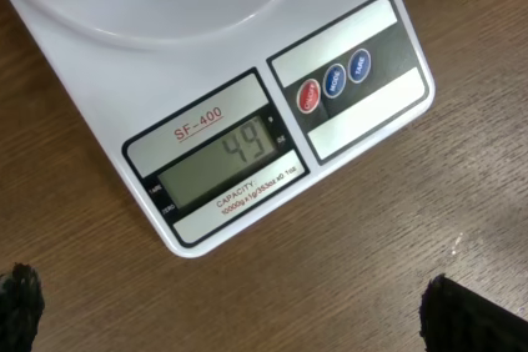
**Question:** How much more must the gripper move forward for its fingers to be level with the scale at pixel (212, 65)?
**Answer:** 101 millimetres.

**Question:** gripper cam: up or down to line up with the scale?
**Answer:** Up.

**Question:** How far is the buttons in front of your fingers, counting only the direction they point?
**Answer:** 113 millimetres.

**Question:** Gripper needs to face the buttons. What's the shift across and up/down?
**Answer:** Right: 45 millimetres, up: 20 millimetres.

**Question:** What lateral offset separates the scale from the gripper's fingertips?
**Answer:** Left: 11 millimetres.

